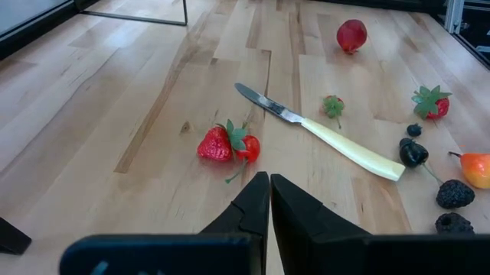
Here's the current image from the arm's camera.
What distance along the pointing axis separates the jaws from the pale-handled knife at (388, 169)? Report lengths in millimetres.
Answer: Moving straight along its axis, the tool tip reaches the level of the pale-handled knife at (388, 169) after 111 millimetres.
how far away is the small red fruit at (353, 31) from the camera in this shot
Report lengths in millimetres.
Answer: The depth of the small red fruit at (353, 31) is 393 millimetres.
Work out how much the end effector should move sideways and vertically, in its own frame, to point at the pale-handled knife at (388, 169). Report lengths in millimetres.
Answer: In the gripper frame, pointing the fingers straight at the pale-handled knife at (388, 169) calls for a shift of 122 millimetres to the right and 49 millimetres down.
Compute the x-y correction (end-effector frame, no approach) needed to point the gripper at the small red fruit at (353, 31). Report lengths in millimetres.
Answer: Lining up the fingers on the small red fruit at (353, 31) means moving them 158 millimetres to the right and 84 millimetres up.
